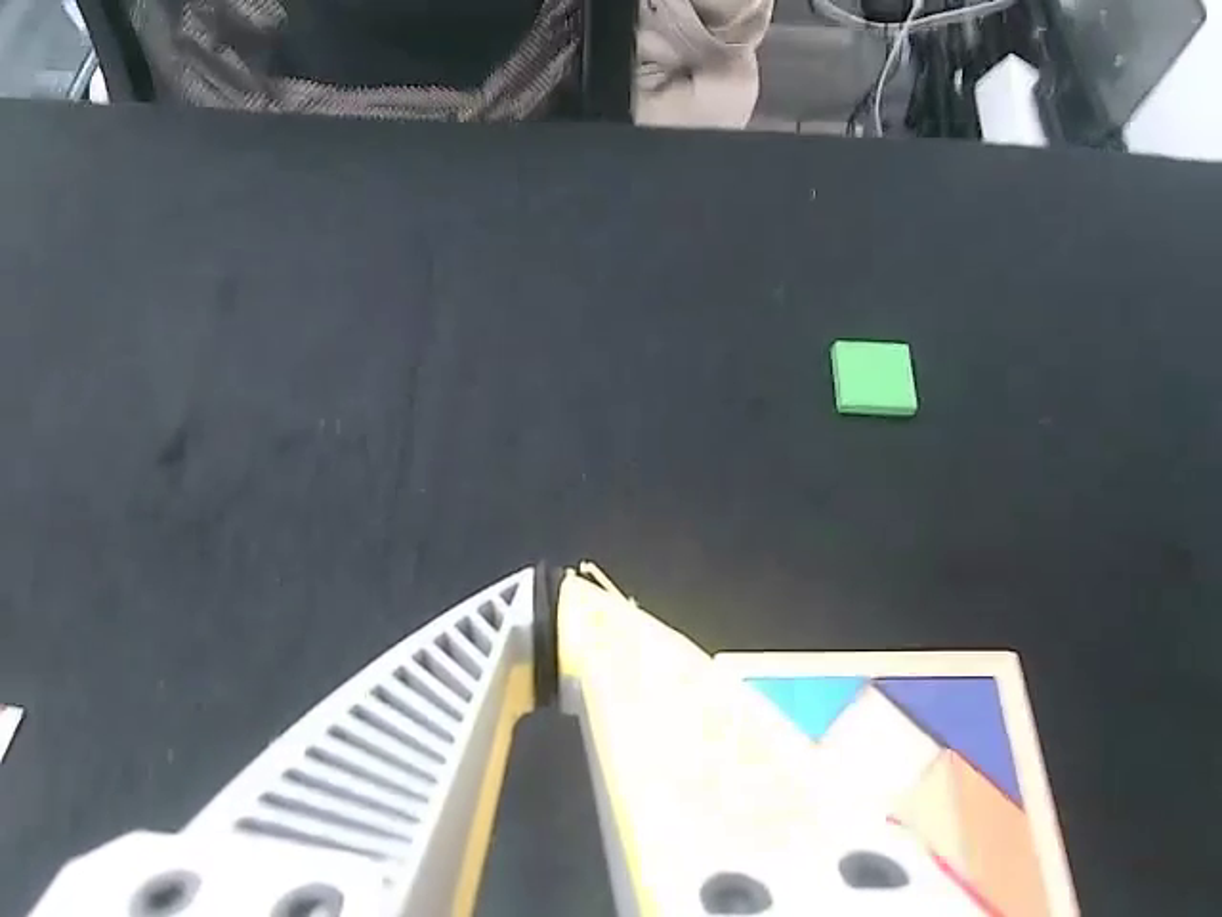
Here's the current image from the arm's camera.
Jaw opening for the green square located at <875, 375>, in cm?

About 3.8 centimetres

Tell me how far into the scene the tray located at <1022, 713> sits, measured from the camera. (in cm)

About 34.9 centimetres

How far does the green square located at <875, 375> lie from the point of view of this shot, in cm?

About 41.5 centimetres

